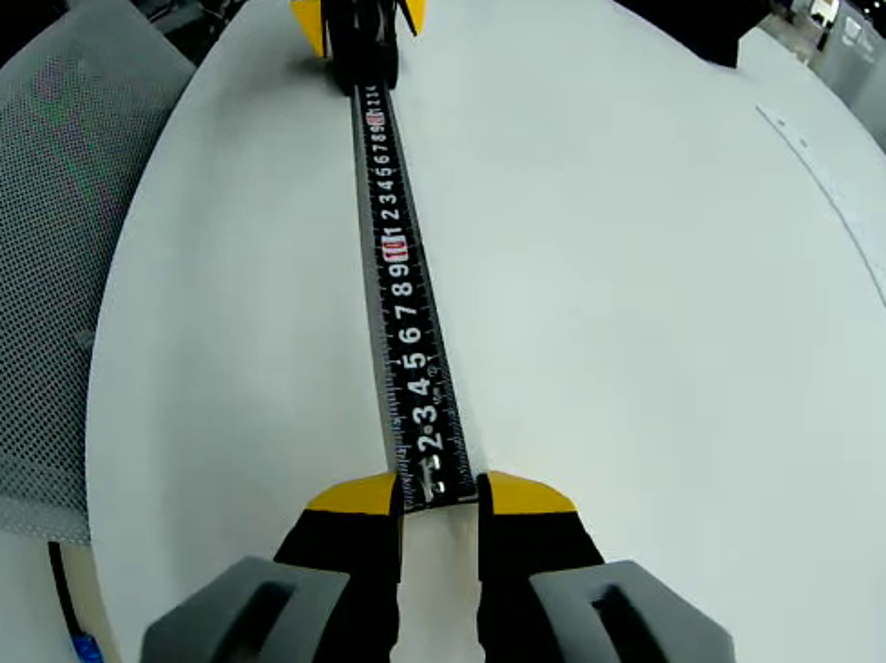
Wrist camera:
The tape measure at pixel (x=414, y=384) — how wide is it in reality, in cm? 2.7 centimeters
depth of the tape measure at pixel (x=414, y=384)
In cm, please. 13.4 centimeters
